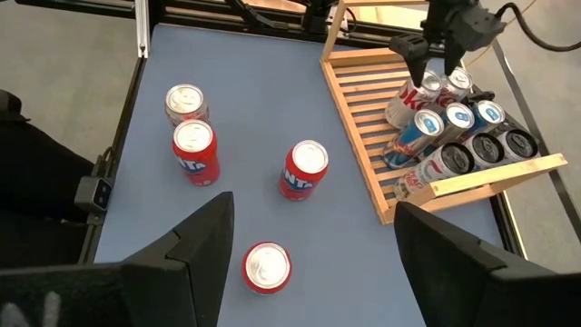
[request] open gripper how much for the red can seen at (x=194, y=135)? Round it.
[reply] It's about 0.06 m across.
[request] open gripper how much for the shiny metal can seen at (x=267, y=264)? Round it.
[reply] It's about 0.06 m across.
